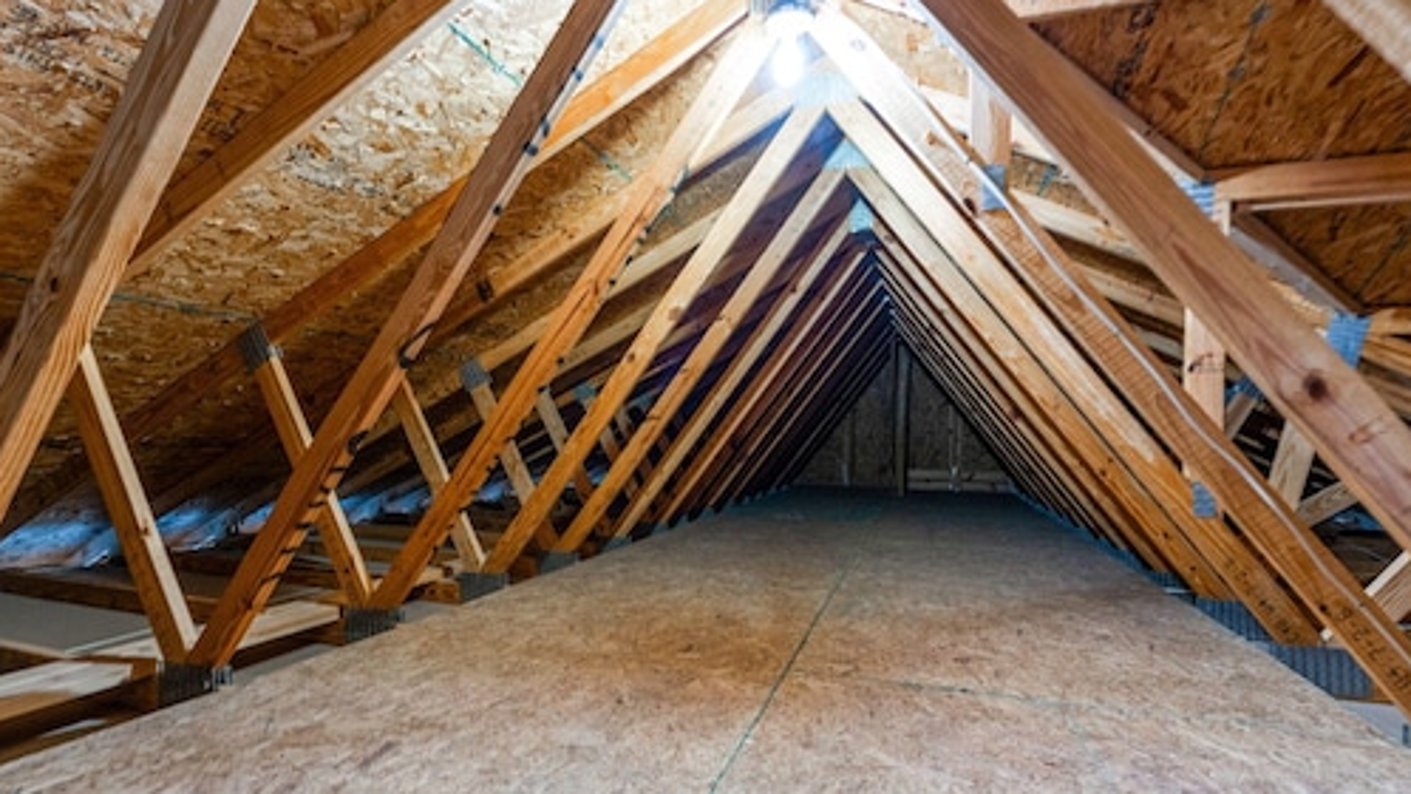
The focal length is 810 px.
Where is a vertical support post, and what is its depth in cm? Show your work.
Location: (131, 511)
Opposite edges: (83, 350), (182, 662)
Apparent span = √((182 − 83)² + (662 − 350)²) = 327 px
Real span ≈ 77.7 cm
Depth = focal length × real span ÷ apparent span = 810 × 77.7 ÷ 327 = 192.5 cm
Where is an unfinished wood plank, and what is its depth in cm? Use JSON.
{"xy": [1185, 426], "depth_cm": 200.8}
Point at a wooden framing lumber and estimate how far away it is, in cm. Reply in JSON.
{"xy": [310, 296], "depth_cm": 253.2}
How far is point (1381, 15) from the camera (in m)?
0.797
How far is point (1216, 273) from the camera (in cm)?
129.0
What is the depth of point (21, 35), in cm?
157.9
